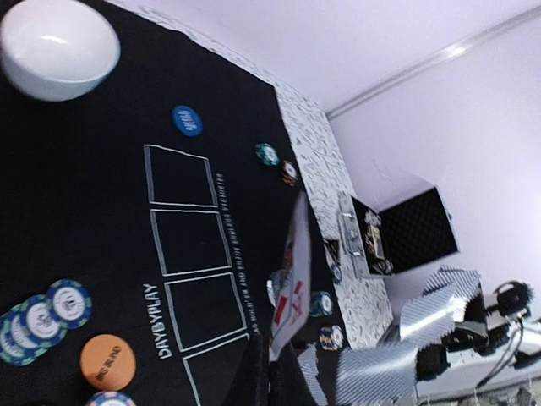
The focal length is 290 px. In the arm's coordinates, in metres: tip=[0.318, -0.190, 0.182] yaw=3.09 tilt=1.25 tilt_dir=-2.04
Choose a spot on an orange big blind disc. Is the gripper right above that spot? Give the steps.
Orange big blind disc: at (107, 359)
Where the gripper would land: (101, 342)
Offset right in the picture ≈ 0.008 m
Offset up in the picture ≈ -0.013 m
Picture right, in the arm's axes = (cos(yaw), sin(yaw)) = (cos(3.09), sin(3.09)) = (-0.999, 0.052)
Picture up, in the arm's axes = (-sin(yaw), cos(yaw)) = (-0.052, -0.999)
Move = offset right · picture right + offset up · picture up = 0.008 · (-0.999, 0.052) + (-0.013) · (-0.052, -0.999) = (-0.007, 0.013) m
Target = tip + move = (0.318, -0.190) + (-0.007, 0.013) = (0.311, -0.177) m
Distance to move = √((-0.007)² + 0.013²) = 0.015 m
Lined up (within 0.02 m)? 0.015 < 0.02, so yes
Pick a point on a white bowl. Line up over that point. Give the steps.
White bowl: at (61, 48)
Where the gripper would land: (101, 342)
Offset right in the picture ≈ -0.149 m
Offset up in the picture ≈ 0.231 m
Picture right, in the arm's axes = (cos(yaw), sin(yaw)) = (cos(3.09), sin(3.09)) = (-0.999, 0.052)
Picture up, in the arm's axes = (-sin(yaw), cos(yaw)) = (-0.052, -0.999)
Move = offset right · picture right + offset up · picture up = -0.149 · (-0.999, 0.052) + 0.231 · (-0.052, -0.999) = (0.137, -0.239) m
Target = tip + move = (0.318, -0.190) + (0.137, -0.239) = (0.455, -0.429) m
Distance to move = √(0.137² + (-0.239)²) = 0.275 m
Lined up before the move (within 0.02 m)? 0.275 ≥ 0.02, so no
